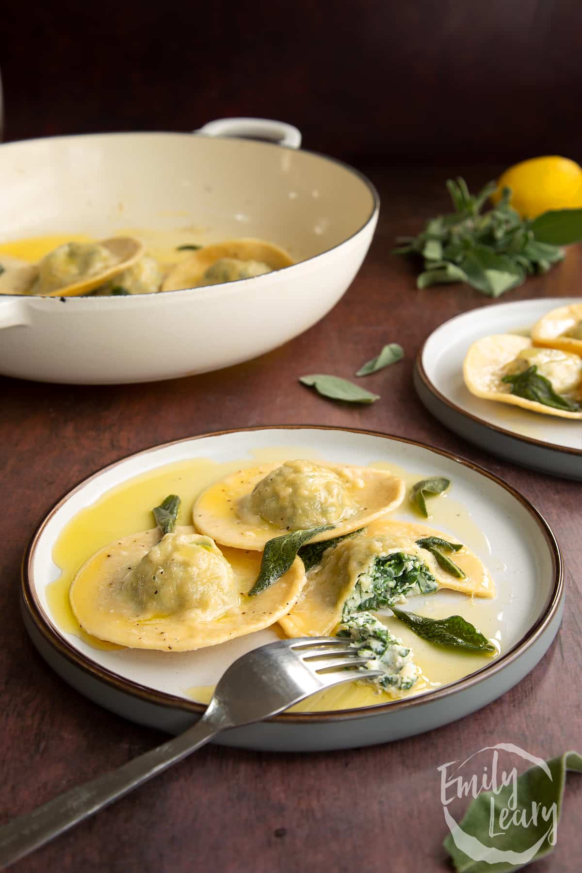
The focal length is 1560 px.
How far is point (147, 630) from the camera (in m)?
0.652
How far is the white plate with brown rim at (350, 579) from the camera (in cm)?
66.3
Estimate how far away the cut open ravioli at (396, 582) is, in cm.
66.6
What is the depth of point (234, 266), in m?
0.967
